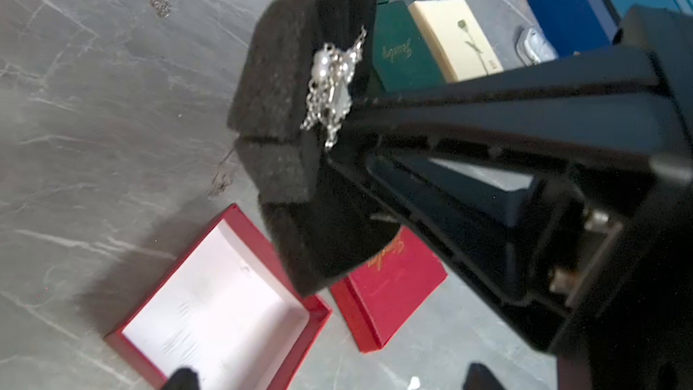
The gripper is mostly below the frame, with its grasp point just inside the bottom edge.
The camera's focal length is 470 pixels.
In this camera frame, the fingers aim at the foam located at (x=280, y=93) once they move up.
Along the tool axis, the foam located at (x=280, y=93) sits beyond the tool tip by 2.7 centimetres.
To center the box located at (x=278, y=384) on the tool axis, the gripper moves 2.9 centimetres to the left and 13.1 centimetres down.
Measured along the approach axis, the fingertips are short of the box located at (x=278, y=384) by 9.5 centimetres.
